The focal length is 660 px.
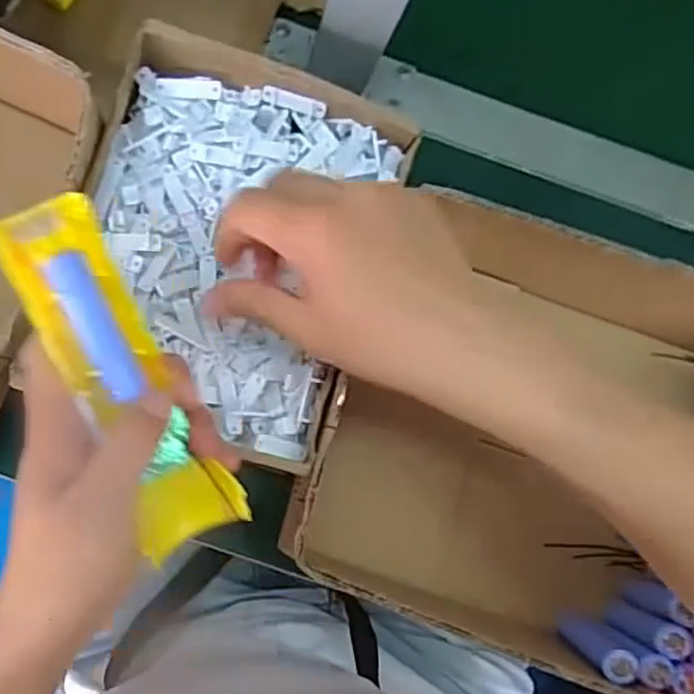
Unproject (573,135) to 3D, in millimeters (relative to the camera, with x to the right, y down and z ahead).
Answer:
(145, -141, 502)

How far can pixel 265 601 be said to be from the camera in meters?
0.509

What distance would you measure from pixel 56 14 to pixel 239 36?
11.9 cm

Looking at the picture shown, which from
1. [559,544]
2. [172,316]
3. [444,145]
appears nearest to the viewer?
[172,316]

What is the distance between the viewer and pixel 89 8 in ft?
1.375

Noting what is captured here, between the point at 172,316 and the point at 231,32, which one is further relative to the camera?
the point at 231,32

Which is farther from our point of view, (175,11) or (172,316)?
(175,11)

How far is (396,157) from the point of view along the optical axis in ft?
1.311

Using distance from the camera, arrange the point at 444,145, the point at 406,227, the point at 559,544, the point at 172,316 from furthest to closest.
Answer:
the point at 444,145 > the point at 559,544 > the point at 172,316 > the point at 406,227

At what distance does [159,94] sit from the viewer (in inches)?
14.53

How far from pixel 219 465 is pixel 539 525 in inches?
9.49

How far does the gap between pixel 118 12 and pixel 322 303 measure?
0.280 m

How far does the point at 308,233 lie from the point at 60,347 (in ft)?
0.377

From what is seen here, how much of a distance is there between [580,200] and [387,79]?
0.509 ft

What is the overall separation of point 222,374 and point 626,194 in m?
0.315

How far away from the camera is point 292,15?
45.9cm

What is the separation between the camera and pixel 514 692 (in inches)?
23.23

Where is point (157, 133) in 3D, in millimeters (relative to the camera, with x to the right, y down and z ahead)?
(-111, -121, 371)

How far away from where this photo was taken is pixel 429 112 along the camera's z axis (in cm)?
47.6

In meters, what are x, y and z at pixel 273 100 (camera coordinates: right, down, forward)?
(-0.046, -0.139, 0.385)

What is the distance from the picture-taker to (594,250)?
0.397 metres

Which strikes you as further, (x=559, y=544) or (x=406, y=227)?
(x=559, y=544)

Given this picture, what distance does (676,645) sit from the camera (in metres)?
0.379
